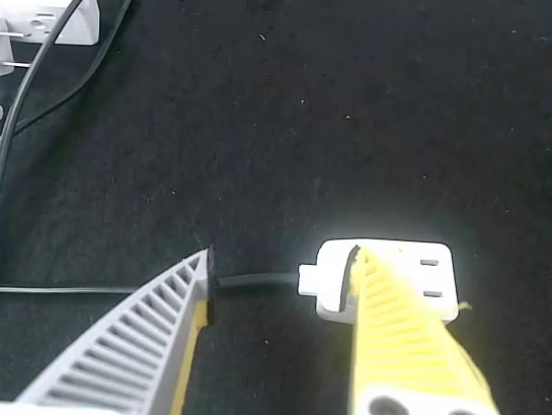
does the surface at 249,240 sit further than 8 cm away from the lens
Yes

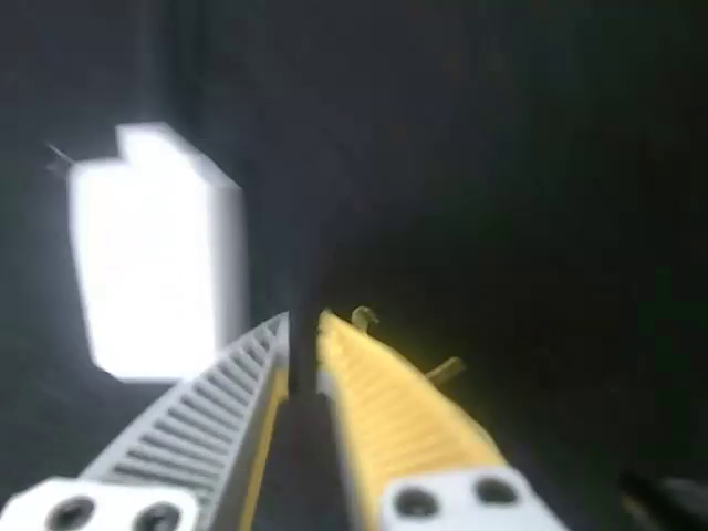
does the surface at 505,102 sit further than 6 cm away from the lens
Yes

